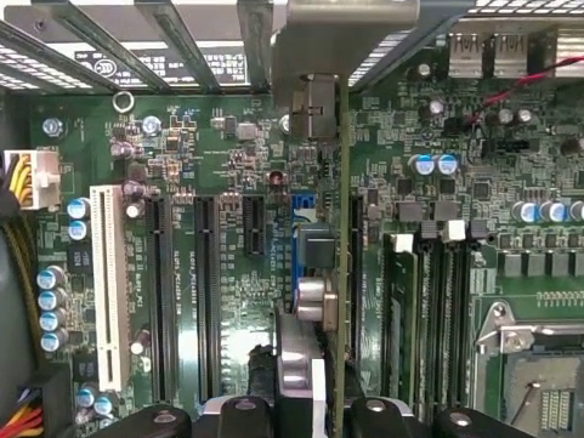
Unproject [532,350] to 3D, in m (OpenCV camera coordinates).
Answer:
(0.106, 0.058, 0.214)

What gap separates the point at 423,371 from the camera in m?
0.21

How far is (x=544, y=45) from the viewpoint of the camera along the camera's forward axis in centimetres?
18.2

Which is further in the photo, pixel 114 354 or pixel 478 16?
pixel 114 354

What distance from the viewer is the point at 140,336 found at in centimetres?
20.3

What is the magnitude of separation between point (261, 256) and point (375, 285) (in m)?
0.05

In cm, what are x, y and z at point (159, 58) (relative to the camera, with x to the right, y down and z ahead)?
(-4.1, -4.9, 14.5)

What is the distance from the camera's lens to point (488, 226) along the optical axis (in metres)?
0.21

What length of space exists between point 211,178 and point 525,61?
13.4 centimetres

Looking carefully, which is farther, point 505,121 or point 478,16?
point 505,121

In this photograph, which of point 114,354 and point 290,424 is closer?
point 290,424

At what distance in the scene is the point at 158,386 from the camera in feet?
0.68

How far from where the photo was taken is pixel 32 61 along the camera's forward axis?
0.454ft

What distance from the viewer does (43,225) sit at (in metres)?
0.20

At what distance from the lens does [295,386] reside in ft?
0.38

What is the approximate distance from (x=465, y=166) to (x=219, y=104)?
10.8 cm

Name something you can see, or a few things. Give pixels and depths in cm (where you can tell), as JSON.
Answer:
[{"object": "motherboard", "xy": [214, 237], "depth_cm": 20.2}, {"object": "gpu", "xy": [317, 286]}]

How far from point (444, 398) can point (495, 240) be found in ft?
0.24
